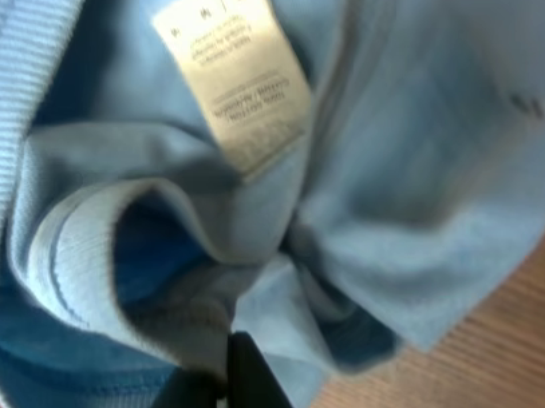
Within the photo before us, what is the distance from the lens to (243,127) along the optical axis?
0.11 meters

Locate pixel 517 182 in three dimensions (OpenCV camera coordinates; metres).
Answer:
(0.060, -0.005, 0.115)

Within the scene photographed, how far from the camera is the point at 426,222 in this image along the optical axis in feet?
0.40

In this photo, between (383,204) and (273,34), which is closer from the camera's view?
(273,34)

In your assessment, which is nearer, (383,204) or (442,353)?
(383,204)

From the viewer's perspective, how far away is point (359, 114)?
11.6 cm

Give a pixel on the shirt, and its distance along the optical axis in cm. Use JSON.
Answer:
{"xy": [426, 157], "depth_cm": 11.9}

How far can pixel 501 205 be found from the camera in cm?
11.5

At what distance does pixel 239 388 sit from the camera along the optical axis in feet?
0.22

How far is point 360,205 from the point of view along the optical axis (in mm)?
123

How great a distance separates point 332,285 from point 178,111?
2.70 inches

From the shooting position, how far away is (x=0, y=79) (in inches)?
3.04

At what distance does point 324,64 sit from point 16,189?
2.91 inches

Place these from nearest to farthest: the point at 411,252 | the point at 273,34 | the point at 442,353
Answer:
the point at 273,34 < the point at 411,252 < the point at 442,353

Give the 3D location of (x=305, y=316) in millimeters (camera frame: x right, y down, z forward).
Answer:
(9, 33, 130)

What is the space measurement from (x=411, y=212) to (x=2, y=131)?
0.331 feet

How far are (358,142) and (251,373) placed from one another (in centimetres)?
7.0

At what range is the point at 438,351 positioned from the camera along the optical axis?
0.544 ft
